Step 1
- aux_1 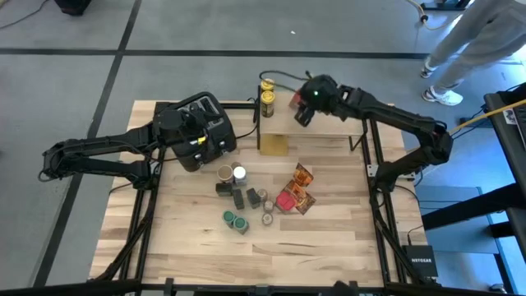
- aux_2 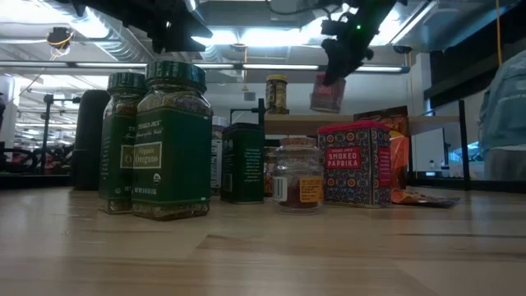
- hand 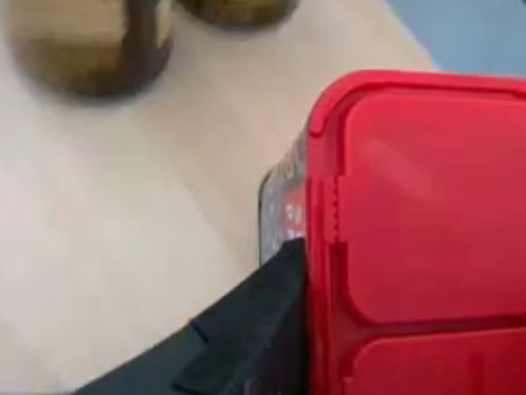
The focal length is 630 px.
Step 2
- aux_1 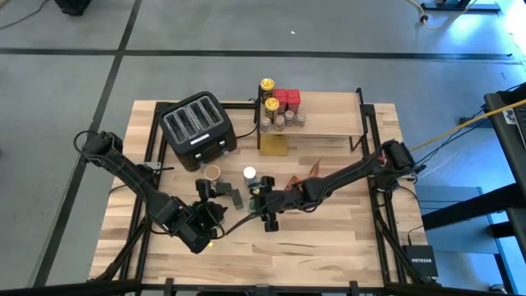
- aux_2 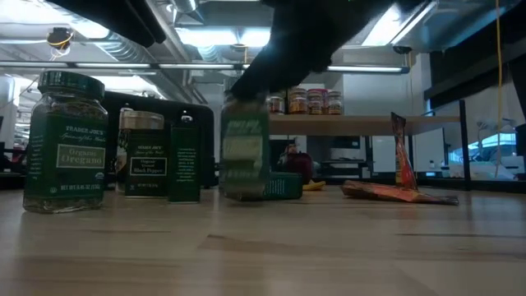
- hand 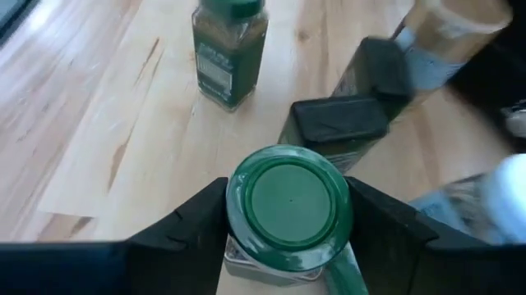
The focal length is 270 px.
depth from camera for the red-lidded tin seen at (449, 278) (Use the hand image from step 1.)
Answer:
~9cm
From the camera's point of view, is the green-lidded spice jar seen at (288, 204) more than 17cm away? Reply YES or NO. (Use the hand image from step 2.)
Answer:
NO
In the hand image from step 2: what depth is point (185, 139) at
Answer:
~23cm
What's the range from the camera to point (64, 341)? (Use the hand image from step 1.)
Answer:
~19cm
